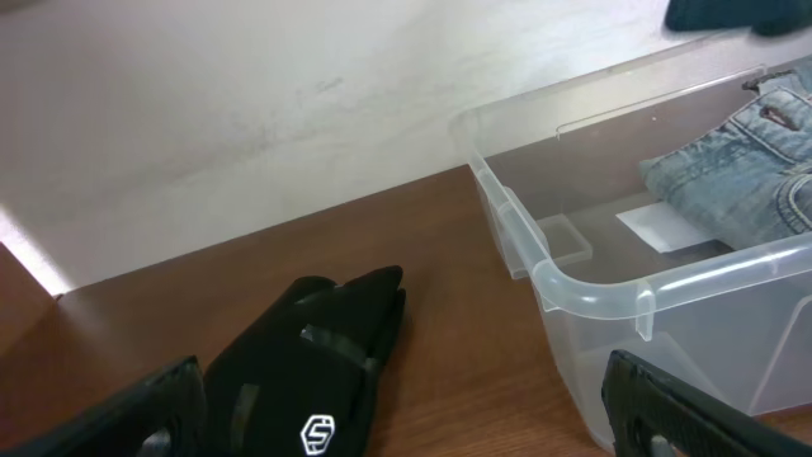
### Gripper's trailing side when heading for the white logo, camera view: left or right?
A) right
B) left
A)

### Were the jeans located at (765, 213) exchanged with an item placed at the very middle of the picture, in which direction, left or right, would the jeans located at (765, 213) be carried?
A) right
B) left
B)

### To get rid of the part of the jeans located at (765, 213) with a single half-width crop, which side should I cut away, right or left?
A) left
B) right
B)

